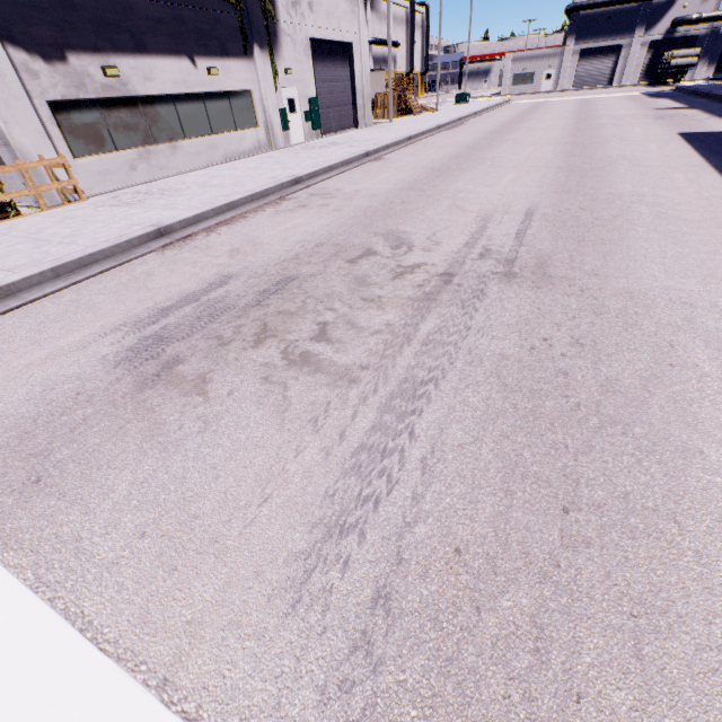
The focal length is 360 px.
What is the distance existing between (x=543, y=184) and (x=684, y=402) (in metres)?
7.92

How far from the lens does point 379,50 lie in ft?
224

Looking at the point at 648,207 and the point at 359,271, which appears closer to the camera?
the point at 359,271

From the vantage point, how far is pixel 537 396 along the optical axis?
10.0 feet

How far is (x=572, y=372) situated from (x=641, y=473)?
3.51 feet

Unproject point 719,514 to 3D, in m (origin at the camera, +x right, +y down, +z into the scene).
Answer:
(2.13, 0.91, 2.14)

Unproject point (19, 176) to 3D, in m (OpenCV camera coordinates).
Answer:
(-9.83, -5.31, 10.40)

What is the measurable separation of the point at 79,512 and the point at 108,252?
584 centimetres

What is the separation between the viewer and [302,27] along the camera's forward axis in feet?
61.3

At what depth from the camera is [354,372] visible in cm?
350

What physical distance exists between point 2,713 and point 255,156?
18195 millimetres

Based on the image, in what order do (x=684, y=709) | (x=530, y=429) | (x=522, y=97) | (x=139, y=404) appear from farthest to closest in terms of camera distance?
(x=522, y=97), (x=139, y=404), (x=530, y=429), (x=684, y=709)

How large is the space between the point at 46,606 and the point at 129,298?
4.36m

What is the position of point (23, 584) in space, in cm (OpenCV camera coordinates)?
(-199, 132, 213)

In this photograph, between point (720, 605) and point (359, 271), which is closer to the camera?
point (720, 605)

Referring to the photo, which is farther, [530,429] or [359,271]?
[359,271]

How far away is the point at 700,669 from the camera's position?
161 cm

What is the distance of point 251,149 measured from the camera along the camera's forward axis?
17.3 meters

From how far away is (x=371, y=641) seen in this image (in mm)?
1782

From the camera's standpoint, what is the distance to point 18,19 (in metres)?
9.48

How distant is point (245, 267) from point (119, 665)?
205 inches

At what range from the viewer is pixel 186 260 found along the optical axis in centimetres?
650

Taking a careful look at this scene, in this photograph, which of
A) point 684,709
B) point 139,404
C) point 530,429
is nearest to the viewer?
point 684,709
